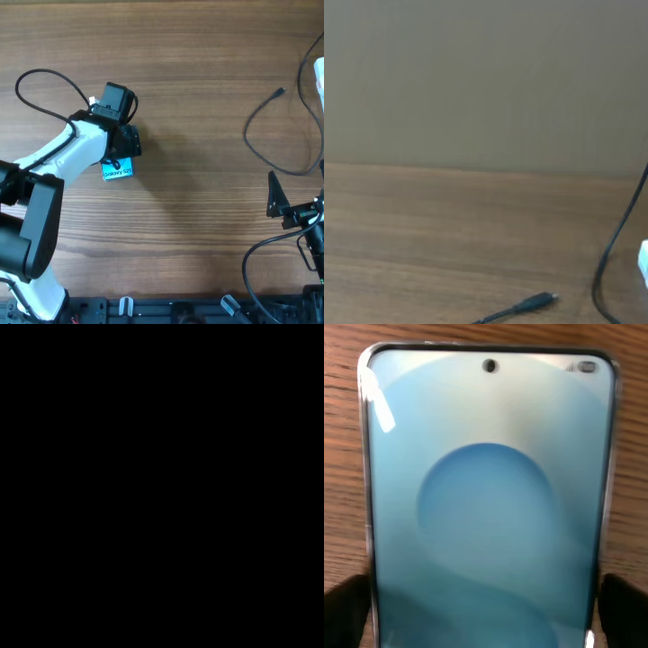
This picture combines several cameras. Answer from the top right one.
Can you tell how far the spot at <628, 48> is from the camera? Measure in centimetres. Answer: 57.0 centimetres
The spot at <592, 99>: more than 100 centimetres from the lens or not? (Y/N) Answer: N
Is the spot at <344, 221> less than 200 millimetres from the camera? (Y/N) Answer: N
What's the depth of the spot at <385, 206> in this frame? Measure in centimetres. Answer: 53.6 centimetres
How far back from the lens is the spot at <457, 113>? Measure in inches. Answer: 24.2 inches
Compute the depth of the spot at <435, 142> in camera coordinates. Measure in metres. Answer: 0.634 metres
